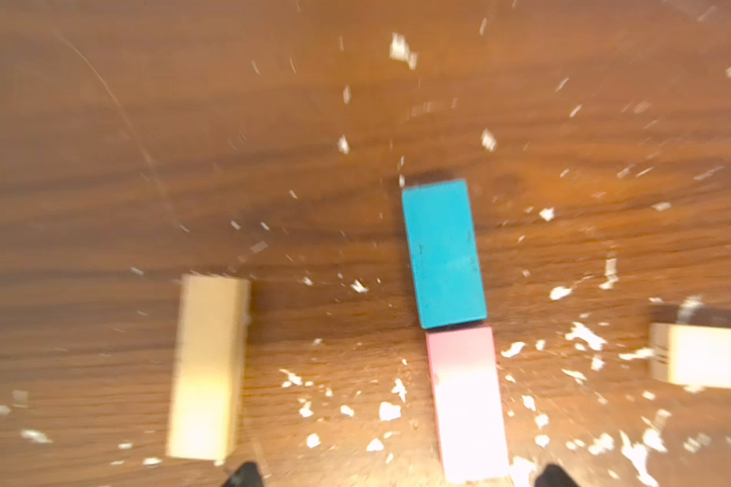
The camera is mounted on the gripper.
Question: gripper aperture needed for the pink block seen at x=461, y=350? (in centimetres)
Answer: About 2.8 centimetres, judging by the image.

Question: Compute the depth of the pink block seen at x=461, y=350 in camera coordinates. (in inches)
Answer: Roughly 6.7 inches.

